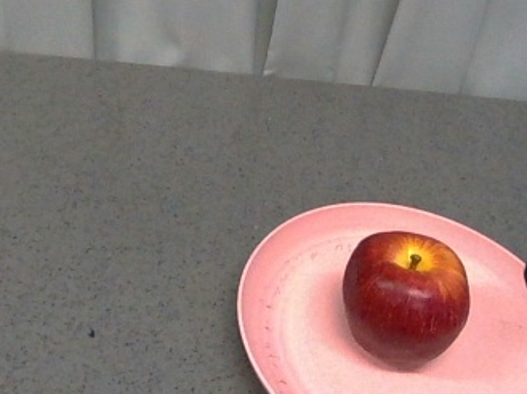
Using the gripper's own axes, the move from the fingertips to the wide salmon-pink plate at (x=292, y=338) is 54 millimeters to the right, 265 millimeters down and 220 millimeters forward.
Along the tool axis, the dark red apple sits beyond the tool tip by 199 millimeters.
Centering the tool tip on the dark red apple calls for a sideways translation of 115 millimeters to the right.
